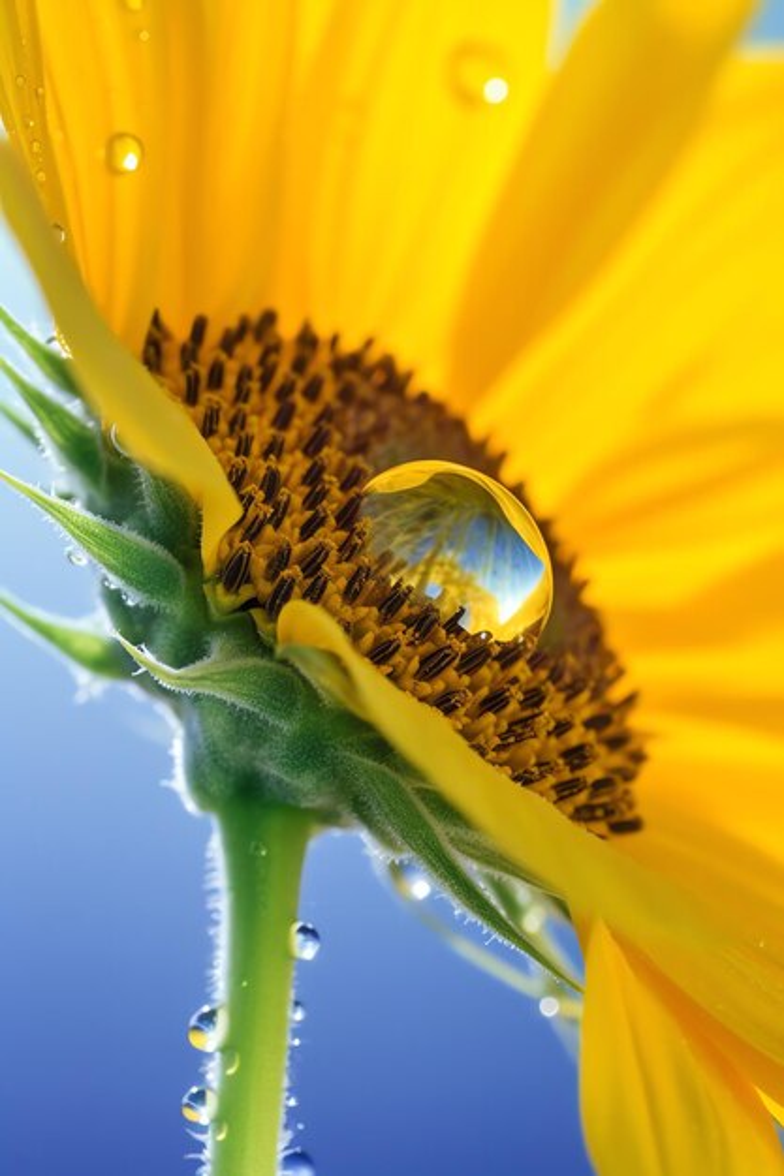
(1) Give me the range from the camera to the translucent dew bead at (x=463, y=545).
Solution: Estimated at 0.121 meters.
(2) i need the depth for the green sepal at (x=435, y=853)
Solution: About 0.108 meters from the camera.
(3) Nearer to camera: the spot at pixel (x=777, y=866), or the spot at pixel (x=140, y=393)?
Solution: The spot at pixel (x=140, y=393) is closer to the camera.
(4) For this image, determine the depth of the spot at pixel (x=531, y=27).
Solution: About 0.140 meters from the camera.
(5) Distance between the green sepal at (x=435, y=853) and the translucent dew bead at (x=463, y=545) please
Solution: Around 0.017 meters, point to point.
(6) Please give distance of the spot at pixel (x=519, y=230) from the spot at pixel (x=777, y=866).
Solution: ~0.034 meters
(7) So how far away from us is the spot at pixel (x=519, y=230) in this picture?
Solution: I'd say 0.144 meters.
